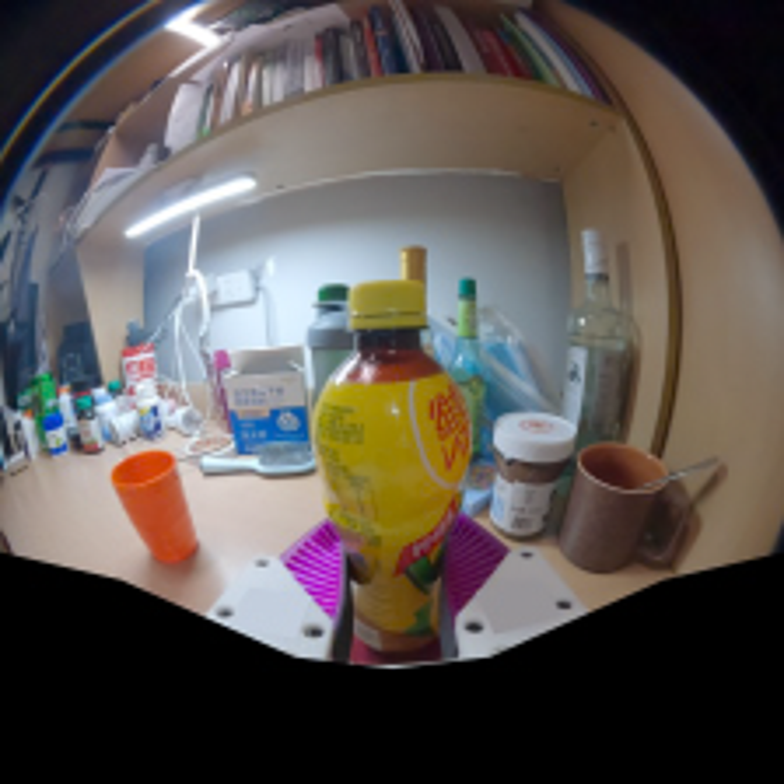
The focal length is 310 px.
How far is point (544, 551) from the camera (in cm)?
22.9
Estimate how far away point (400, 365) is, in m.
0.097
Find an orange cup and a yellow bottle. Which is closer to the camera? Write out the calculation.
Orange cup: at (148, 484), depth ~ 17.3 cm
Yellow bottle: at (393, 432), depth ~ 8.9 cm
Depths: 8.9 < 17.3
Answer: yellow bottle
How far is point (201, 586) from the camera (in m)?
0.177
